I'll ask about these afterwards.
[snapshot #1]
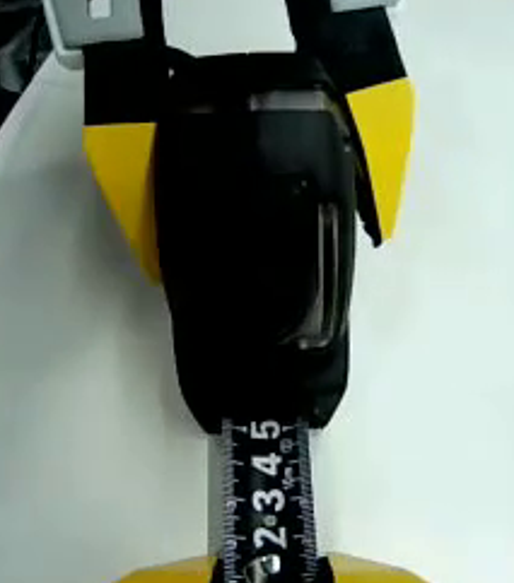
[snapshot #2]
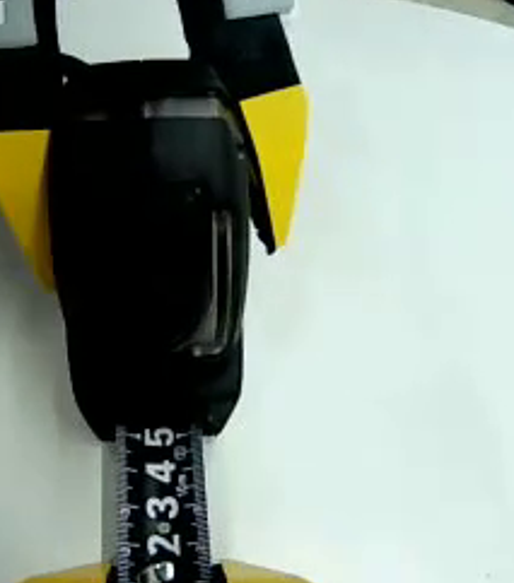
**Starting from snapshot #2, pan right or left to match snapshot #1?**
left

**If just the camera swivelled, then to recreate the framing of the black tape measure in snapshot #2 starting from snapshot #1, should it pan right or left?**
right

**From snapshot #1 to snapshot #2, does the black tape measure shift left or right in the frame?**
left

